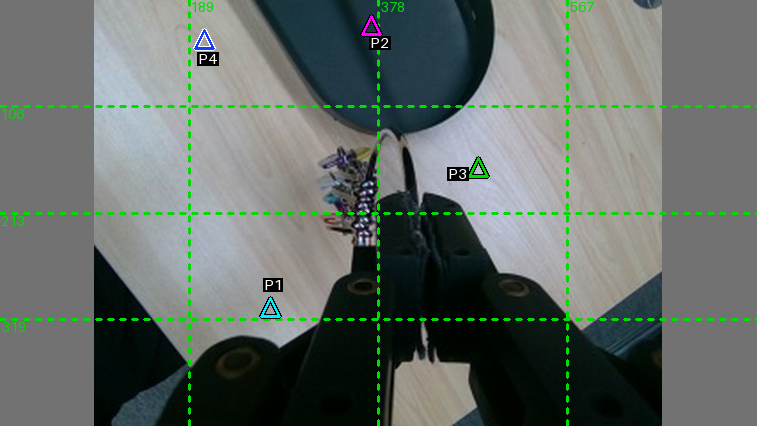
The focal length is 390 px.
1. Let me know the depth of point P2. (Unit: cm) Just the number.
30.4
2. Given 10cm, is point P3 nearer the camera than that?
No
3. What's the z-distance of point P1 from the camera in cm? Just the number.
31.6
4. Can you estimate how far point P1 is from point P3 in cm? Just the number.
21.1
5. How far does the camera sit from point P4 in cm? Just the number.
28.6
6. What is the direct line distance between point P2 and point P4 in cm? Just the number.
12.6
